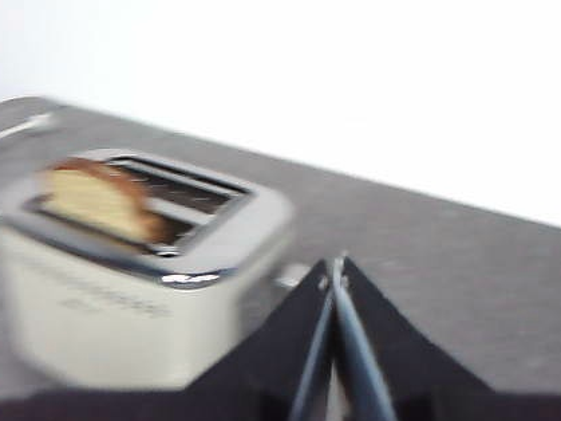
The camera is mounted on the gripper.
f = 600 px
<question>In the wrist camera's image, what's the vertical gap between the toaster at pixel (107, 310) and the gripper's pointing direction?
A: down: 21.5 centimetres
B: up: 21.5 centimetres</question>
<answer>A</answer>
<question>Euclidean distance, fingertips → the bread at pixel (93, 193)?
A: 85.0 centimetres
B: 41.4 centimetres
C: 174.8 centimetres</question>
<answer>B</answer>
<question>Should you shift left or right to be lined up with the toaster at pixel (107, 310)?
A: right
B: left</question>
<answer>B</answer>
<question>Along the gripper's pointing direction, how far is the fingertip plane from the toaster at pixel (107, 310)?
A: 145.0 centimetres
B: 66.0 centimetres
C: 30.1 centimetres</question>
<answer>C</answer>
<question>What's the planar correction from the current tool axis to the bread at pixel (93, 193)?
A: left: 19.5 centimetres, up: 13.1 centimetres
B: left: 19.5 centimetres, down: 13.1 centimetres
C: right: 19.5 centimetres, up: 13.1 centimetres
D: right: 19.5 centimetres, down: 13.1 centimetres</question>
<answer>B</answer>
